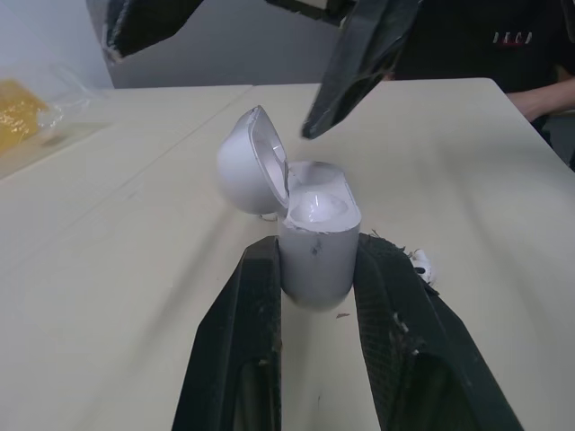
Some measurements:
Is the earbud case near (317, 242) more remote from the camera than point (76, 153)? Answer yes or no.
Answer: no
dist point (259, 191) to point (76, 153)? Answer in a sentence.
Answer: My estimate is 40.6 cm.
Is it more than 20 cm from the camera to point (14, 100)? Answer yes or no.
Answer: yes
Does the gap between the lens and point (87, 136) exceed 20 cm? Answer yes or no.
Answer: yes
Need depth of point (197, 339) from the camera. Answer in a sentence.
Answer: I'd estimate 6.3 cm.
